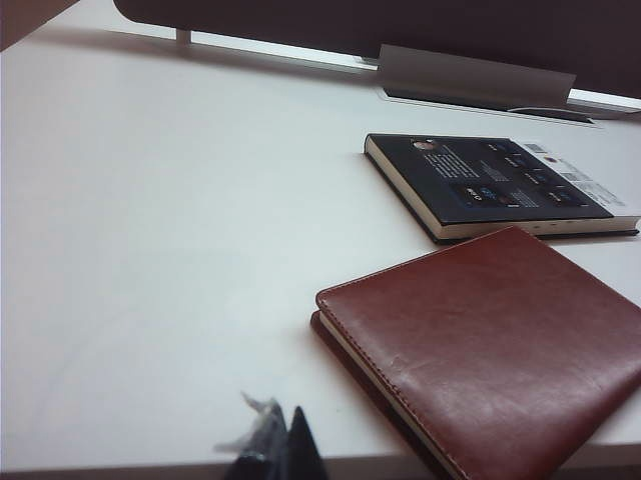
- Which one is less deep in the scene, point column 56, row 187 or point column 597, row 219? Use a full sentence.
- Between point column 597, row 219 and point column 56, row 187, the nearer to the camera turns out to be point column 56, row 187.
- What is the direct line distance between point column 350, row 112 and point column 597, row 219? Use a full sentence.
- The segment joining point column 350, row 112 and point column 597, row 219 has a length of 33.1 centimeters.
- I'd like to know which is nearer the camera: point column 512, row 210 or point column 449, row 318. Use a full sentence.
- When point column 512, row 210 and point column 449, row 318 are compared by distance to the camera, the closer is point column 449, row 318.
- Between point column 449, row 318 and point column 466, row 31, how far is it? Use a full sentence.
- The vector from point column 466, row 31 to point column 449, row 318 has a length of 64.4 centimeters.
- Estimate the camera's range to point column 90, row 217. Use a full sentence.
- In camera coordinates, point column 90, row 217 has a depth of 34.2 centimeters.
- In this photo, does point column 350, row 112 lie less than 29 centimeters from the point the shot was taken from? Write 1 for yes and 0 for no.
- 0
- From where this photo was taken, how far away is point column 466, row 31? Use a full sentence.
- The depth of point column 466, row 31 is 76.6 centimeters.
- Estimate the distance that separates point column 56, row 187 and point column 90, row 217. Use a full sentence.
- The segment joining point column 56, row 187 and point column 90, row 217 has a length of 5.1 centimeters.
